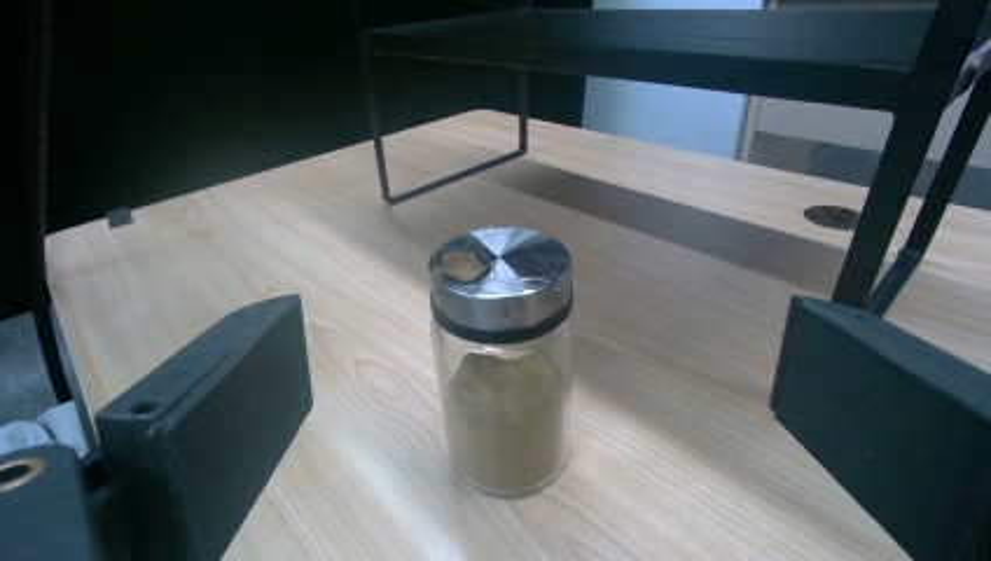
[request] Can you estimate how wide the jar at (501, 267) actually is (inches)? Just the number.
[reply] 2.6
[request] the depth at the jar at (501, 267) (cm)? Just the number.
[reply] 23.6
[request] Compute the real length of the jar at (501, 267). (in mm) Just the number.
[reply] 145
